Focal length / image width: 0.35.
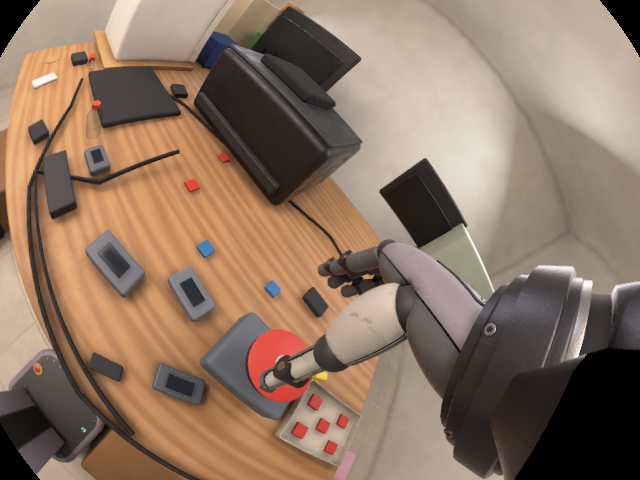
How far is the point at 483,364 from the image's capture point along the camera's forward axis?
0.110 ft

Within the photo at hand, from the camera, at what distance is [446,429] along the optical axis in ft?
0.116

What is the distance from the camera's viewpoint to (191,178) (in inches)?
26.59

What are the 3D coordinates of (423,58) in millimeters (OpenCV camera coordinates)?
(1051, -1843, 1548)

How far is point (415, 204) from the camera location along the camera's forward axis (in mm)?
1521

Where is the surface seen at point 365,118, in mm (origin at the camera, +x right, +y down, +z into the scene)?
(488, -1303, 2105)

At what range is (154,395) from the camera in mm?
311

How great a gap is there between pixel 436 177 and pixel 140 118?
1725 mm

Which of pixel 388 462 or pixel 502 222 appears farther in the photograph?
pixel 502 222

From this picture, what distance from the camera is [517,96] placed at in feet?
4.036

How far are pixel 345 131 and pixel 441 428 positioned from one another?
2265mm

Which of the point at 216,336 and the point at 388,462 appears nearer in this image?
the point at 216,336

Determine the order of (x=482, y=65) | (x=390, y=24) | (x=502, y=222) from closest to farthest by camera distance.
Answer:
(x=482, y=65)
(x=390, y=24)
(x=502, y=222)

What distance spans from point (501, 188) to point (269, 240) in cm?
242.3

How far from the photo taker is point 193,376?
1.268 ft

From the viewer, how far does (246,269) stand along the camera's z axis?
678 millimetres

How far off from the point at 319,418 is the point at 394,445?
1.614 meters

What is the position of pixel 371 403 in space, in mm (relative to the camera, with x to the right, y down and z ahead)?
(478, 1518, 1636)

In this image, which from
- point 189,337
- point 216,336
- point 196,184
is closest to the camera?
point 189,337

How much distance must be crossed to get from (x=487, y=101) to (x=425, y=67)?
2.368 ft

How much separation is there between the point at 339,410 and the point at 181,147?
44.59 inches

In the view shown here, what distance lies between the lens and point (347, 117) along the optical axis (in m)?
2.173

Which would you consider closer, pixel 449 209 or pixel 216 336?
pixel 216 336
